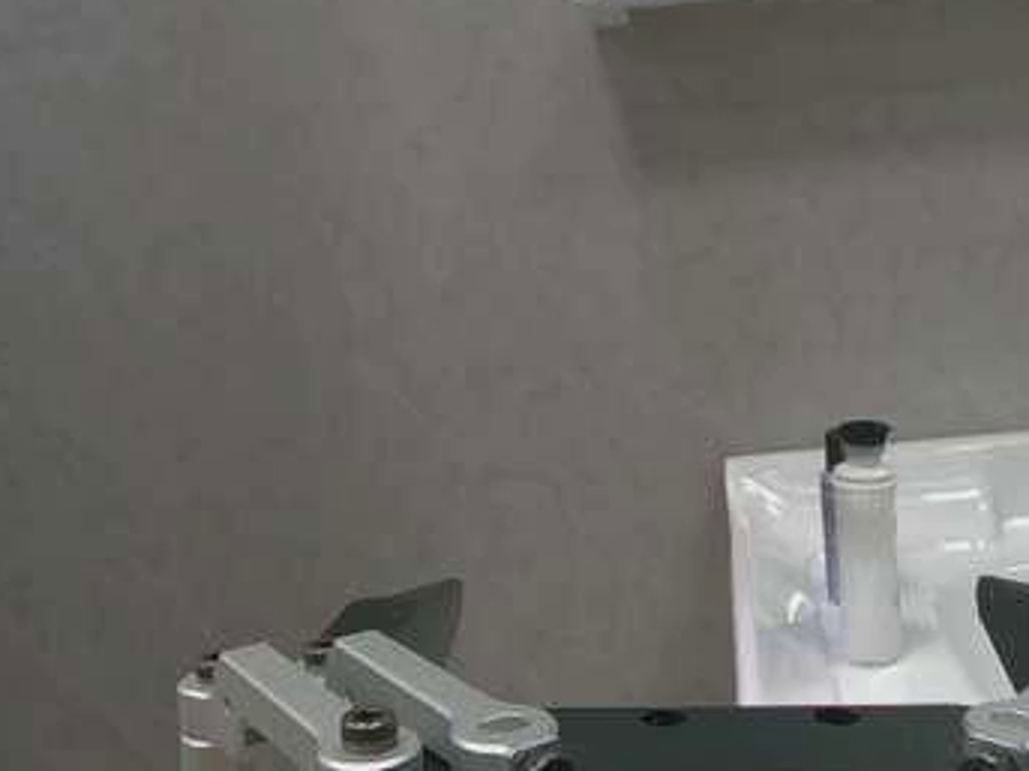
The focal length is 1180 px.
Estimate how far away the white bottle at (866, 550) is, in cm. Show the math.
Actual size: about 12.2 cm
Edge pixels: (862, 456), (871, 663)
Size in pixels = sqrt((871 - 862)^2 + (663 - 456)^2) = 207 px
Distance from the camera = focal length * actual size / size in pixels = 1180 * 12.2 / 207 = 69.5 cm
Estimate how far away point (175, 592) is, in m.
0.985
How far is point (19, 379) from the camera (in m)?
0.960
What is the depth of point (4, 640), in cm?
99.3
